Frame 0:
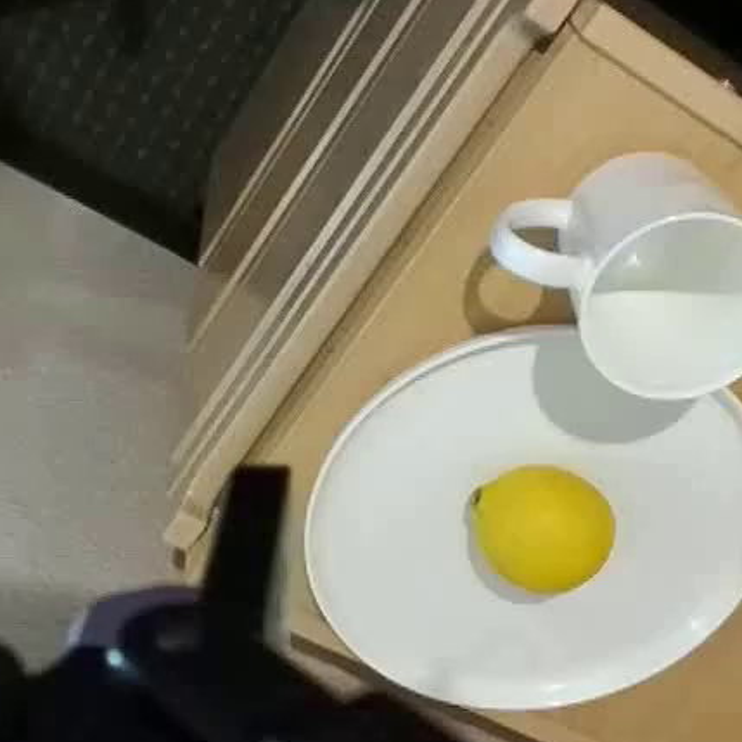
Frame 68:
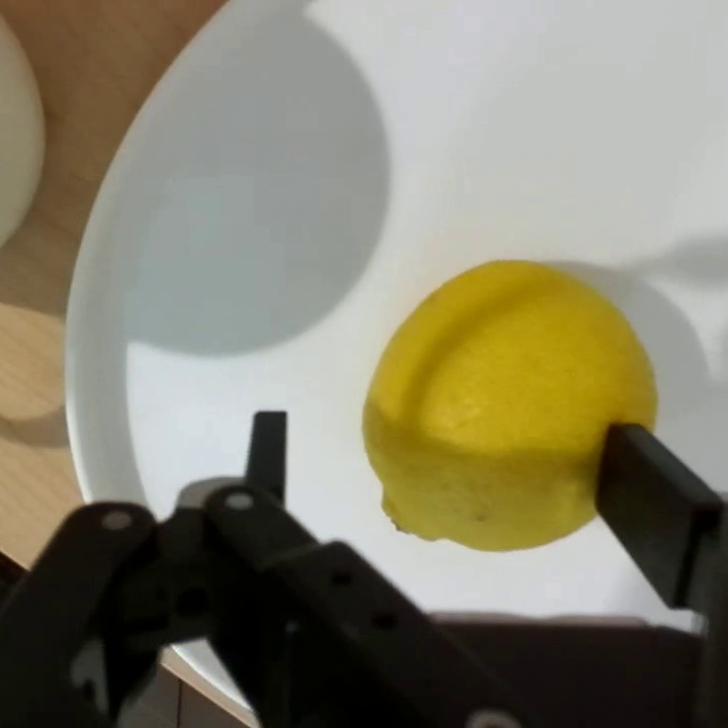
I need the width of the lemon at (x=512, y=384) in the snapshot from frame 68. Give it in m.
0.059 meters
